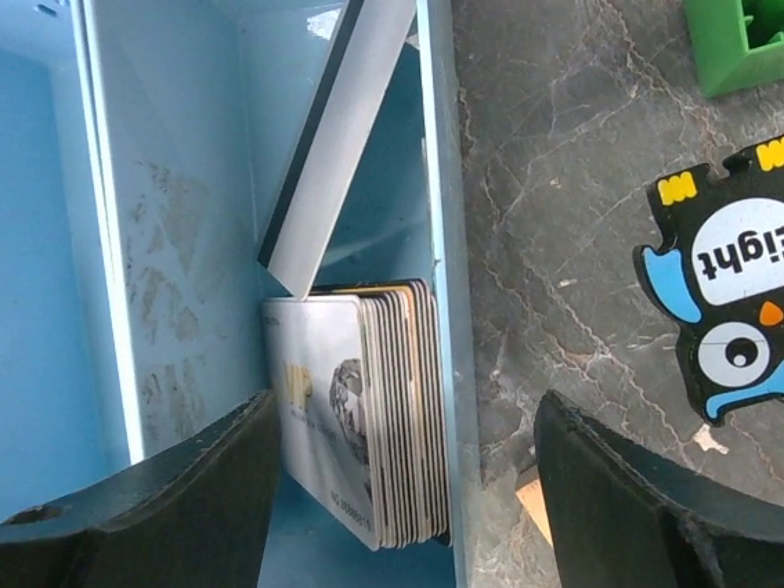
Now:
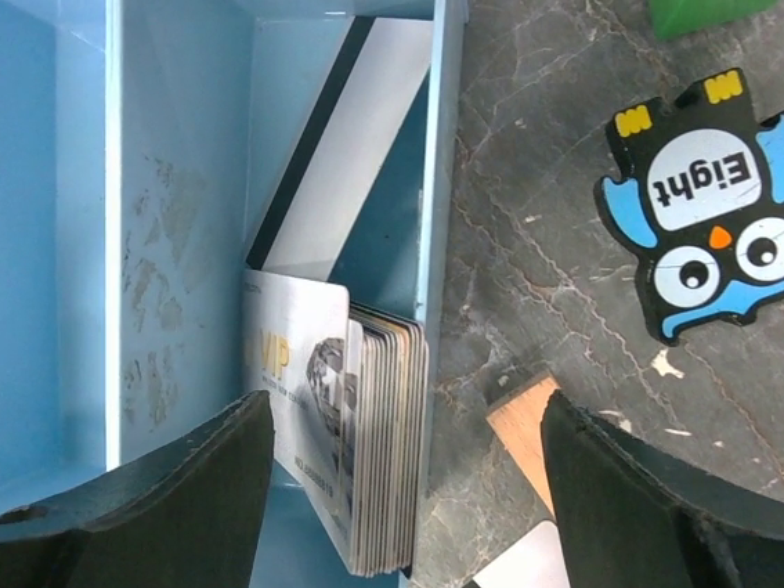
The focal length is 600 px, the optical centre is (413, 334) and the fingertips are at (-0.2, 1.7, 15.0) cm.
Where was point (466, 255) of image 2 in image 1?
[497, 318]
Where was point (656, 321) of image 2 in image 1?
[699, 401]
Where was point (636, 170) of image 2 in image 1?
[680, 241]
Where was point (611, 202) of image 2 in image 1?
[652, 273]
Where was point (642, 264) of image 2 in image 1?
[684, 336]
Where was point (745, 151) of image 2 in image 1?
out of view
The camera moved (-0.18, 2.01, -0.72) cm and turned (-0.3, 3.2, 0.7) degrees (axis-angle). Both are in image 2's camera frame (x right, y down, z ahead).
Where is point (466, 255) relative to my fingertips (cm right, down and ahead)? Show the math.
Same point in image 1: (497, 318)
Lens distortion: small
With the camera's turn undone = (497, 318) rotated by (0.3, -3.2, -0.7) degrees = (463, 314)
Shift in y = 314 - 255 = 59 px
Pixels from centre = 314 - 334 = -20 px
Depth = (focal length · move down - pixels from centre · move ahead) / shift = (600 · 2.01 - (-20) · (-0.72)) / 59 = (1206 - 14.4) / 59 = 1191.6 / 59 = 20.2 cm
Right of the camera = (x - centre x) · depth / focal length = (466 - 413) · 20.2 / 600 = 1.8 cm
Down from the camera = (y - centre y) · depth / focal length = (255 - 334) · 20.2 / 600 = -2.7 cm
Offset = (right, down, depth) - fingertips = (1.8, -2.7, 20.2) - (-0.2, 1.7, 15.0) = (2.0, -4.4, 5.2) cm
If I closed now, would that point be between the fingertips? no
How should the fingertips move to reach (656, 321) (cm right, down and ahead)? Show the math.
Same point in image 1: (699, 401)
Lens distortion: small
With the camera's turn undone = (699, 401) rotated by (0.3, -3.2, -0.7) degrees = (660, 393)
Shift in y = 393 - 321 = 72 px
Pixels from centre = 393 - 334 = 59 px
Depth = (focal length · move down - pixels from centre · move ahead) / shift = (600 · 2.01 - 59 · (-0.72)) / 72 = (1206 - (-42.48)) / 72 = 1248.48 / 72 = 17.3 cm
Right of the camera = (x - centre x) · depth / focal length = (656 - 413) · 17.3 / 600 = 7.0 cm
Down from the camera = (y - centre y) · depth / focal length = (321 - 334) · 17.3 / 600 = -0.4 cm
Offset = (right, down, depth) - fingertips = (7.0, -0.4, 17.3) - (-0.2, 1.7, 15.0) = (7.2, -2.1, 2.3) cm
If I closed now, would that point be between the fingertips? no
